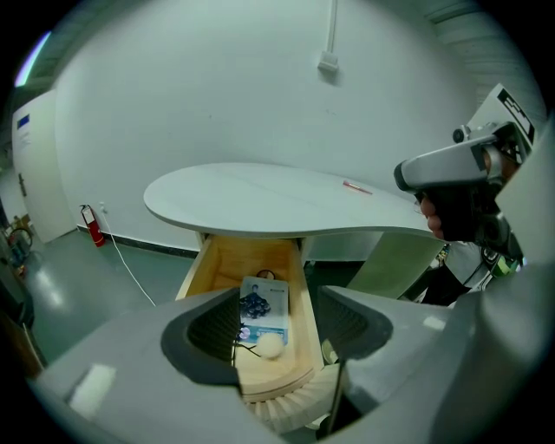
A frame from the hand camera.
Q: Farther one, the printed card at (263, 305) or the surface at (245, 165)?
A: surface at (245, 165)
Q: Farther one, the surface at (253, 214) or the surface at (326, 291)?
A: surface at (253, 214)
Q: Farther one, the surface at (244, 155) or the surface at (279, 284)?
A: surface at (244, 155)
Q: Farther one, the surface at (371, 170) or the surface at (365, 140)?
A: surface at (371, 170)
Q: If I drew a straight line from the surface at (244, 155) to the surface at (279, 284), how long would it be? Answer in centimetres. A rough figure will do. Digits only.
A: 60
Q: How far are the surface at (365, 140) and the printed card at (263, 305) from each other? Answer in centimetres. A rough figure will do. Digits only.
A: 89
